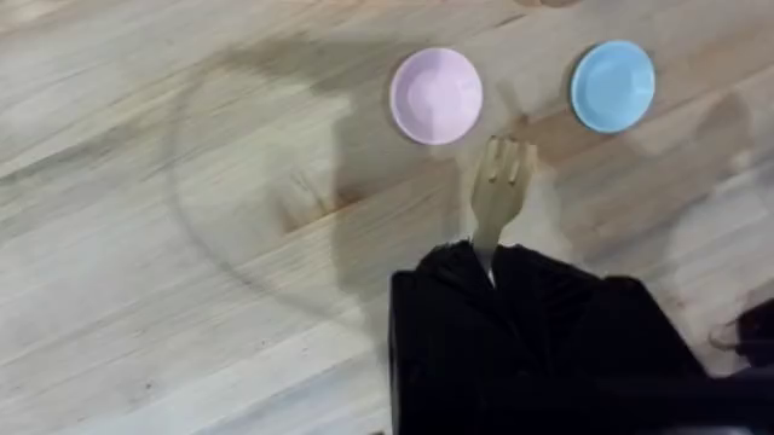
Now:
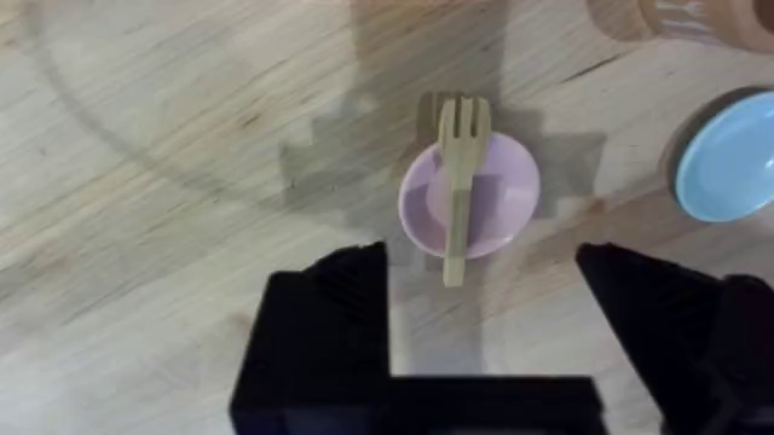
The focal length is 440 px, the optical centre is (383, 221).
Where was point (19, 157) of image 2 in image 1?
[153, 43]
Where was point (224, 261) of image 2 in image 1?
[268, 137]
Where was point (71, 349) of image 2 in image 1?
[141, 205]
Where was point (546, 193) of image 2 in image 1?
[487, 105]
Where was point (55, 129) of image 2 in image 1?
[180, 26]
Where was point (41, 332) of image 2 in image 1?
[124, 186]
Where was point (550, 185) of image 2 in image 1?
[490, 100]
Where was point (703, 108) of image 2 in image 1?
[581, 53]
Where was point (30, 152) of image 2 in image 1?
[161, 40]
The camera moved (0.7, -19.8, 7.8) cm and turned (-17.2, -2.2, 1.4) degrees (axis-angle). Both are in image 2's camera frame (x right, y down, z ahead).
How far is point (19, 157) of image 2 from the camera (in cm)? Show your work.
Match in image 1: (153, 43)
Lens distortion: small
Corrected for the turn = (153, 43) rotated by (17.2, 2.2, -1.4) degrees = (126, -125)
Shift in y = -125 − 157 = -282 px
Pixels from centre = -125 − 221 = -346 px
Depth = (focal length × move down − pixels from centre × move ahead) ÷ shift = (440 × (-19.8) − (-346) × 7.8) ÷ (-282) = (-8712 − (-2698.8)) ÷ (-282) = -6013.2 ÷ (-282) = 21.3 cm
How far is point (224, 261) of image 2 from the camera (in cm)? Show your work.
Match in image 1: (268, 137)
Lens distortion: small
Corrected for the turn = (268, 137) rotated by (17.2, 2.2, -1.4) degrees = (270, -8)
Shift in y = -8 − 261 = -269 px
Pixels from centre = -8 − 221 = -229 px
Depth = (focal length × move down − pixels from centre × move ahead) ÷ shift = (440 × (-19.8) − (-229) × 7.8) ÷ (-269) = (-8712 − (-1786.2)) ÷ (-269) = -6925.8 ÷ (-269) = 25.7 cm
